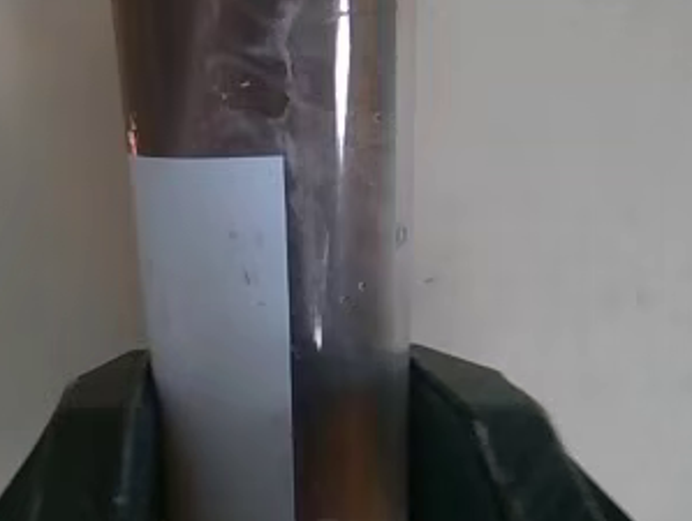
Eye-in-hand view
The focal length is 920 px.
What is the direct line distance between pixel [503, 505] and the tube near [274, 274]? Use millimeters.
27 millimeters

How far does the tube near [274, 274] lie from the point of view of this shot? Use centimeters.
8.2 centimeters

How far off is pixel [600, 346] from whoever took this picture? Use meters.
0.113 meters

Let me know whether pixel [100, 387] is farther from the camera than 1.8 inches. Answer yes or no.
yes

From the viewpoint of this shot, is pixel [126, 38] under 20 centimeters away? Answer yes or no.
yes

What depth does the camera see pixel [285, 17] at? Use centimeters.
7.8 centimeters

